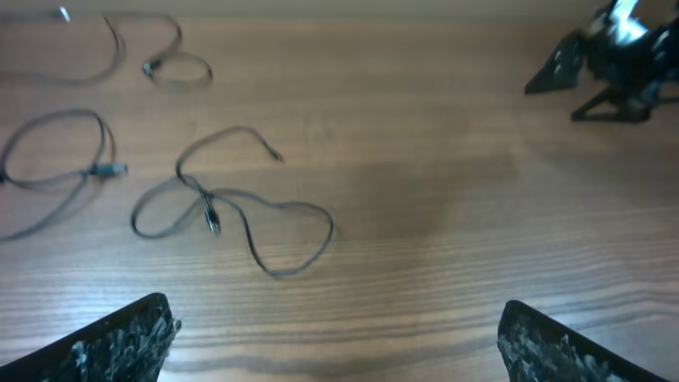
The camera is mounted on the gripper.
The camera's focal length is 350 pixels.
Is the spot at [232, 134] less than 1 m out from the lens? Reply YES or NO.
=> YES.
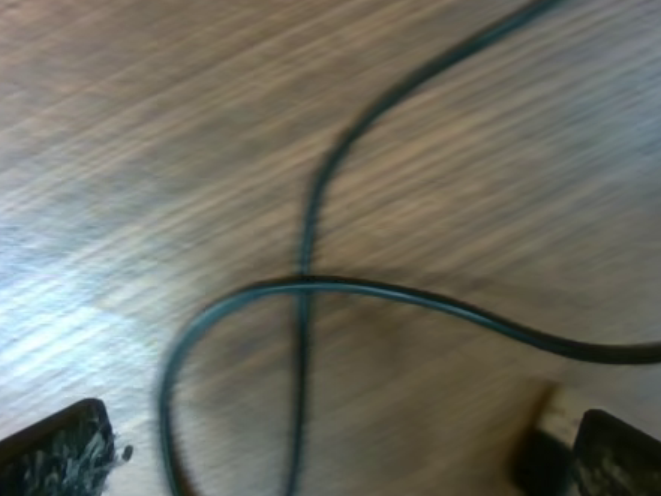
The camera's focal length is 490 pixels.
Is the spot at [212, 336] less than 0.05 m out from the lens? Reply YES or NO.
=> NO.
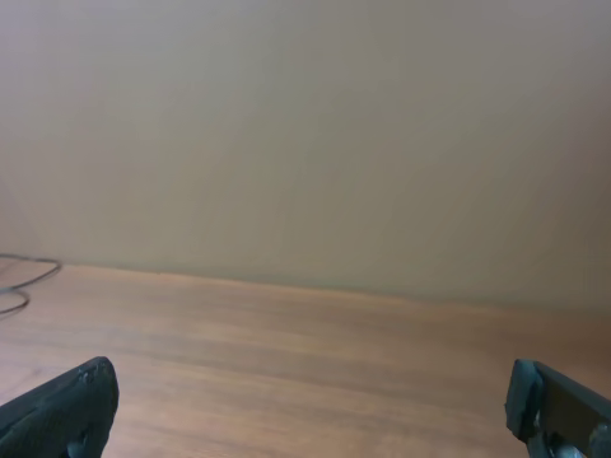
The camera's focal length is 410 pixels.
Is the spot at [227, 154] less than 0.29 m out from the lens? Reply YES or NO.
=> NO.
